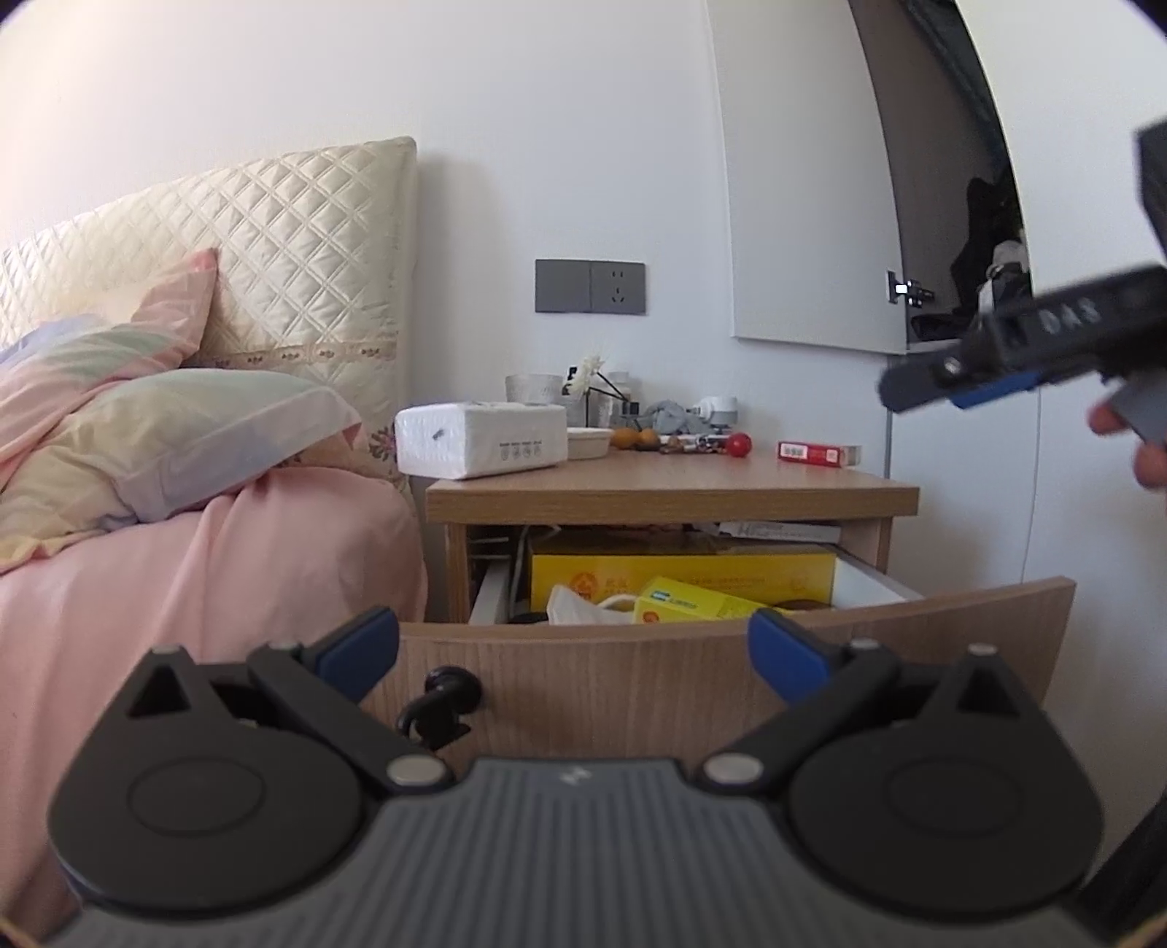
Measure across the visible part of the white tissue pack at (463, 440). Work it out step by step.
Real size ≈ 15.3 cm
Opposite edges: (396, 444), (567, 435)
Apparent size = √((567 - 396)² + (444 - 435)²) = 171 px
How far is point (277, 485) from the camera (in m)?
0.416
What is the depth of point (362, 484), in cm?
55.1
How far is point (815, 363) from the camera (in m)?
0.830
